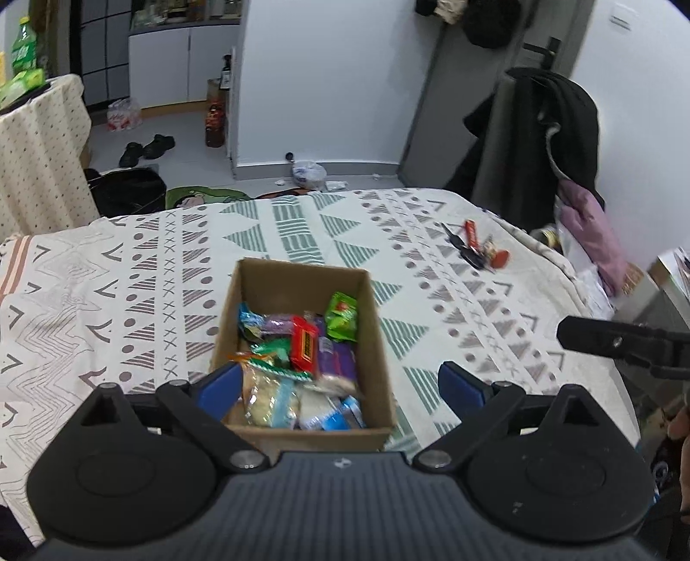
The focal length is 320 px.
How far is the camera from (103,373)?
315mm

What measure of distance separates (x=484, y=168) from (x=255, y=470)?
0.868 meters

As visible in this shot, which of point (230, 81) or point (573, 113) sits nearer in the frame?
point (573, 113)

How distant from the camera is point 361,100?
1420 mm

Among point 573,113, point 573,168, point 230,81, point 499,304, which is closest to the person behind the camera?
point 499,304

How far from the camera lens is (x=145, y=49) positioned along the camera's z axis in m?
1.555

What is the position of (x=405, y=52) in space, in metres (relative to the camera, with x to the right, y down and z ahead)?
(0.317, -1.170, 1.261)

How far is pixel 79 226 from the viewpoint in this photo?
653 mm

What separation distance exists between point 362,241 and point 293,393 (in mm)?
342

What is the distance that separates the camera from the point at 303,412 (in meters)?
0.289

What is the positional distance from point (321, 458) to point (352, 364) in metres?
0.294

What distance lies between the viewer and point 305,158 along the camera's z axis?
5.178 ft

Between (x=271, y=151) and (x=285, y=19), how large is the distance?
67.7 centimetres

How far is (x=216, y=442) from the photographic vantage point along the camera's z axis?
0.209ft

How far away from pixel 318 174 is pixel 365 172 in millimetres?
356

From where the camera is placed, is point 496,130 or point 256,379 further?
point 496,130

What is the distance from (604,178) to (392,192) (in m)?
0.736

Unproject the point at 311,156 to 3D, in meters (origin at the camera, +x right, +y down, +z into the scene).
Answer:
(-0.159, -0.690, 1.583)

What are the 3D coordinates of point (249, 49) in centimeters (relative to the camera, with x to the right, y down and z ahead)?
(-39.2, -101.1, 104.6)

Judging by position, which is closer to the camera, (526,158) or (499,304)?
(499,304)

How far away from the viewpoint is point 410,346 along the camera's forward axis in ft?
1.416

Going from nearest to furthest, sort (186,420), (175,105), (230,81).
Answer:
(186,420), (230,81), (175,105)

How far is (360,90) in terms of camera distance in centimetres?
137.0
